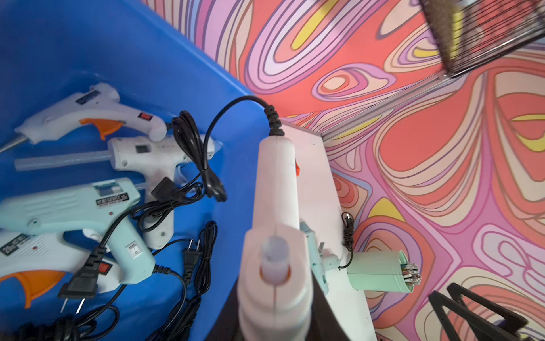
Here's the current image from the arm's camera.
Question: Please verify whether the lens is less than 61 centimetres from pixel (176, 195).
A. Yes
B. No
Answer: A.

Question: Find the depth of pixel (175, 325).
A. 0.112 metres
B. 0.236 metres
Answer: B.

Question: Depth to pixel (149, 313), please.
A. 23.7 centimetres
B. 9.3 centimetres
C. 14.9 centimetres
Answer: A.

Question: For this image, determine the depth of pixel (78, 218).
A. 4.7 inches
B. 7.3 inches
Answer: B.

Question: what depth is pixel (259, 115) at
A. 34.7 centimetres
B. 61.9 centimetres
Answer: A.

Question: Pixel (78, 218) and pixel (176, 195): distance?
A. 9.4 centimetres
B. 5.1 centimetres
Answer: A.

